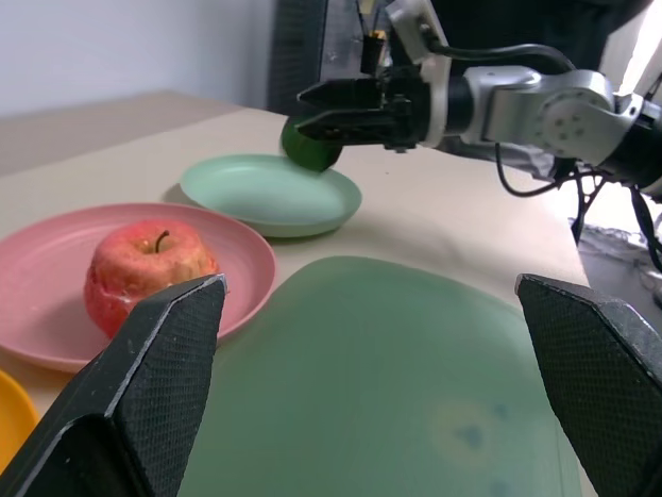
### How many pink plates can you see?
There is one pink plate.

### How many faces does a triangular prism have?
Five faces

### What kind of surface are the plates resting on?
A light beige tabletop

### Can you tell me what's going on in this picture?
A robot arm holds a dark green, rounded object by a pale green plate, while a red apple sits on a pink plate nearby and black gripper fingers show in the foreground.

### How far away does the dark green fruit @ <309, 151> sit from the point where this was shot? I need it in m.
0.363

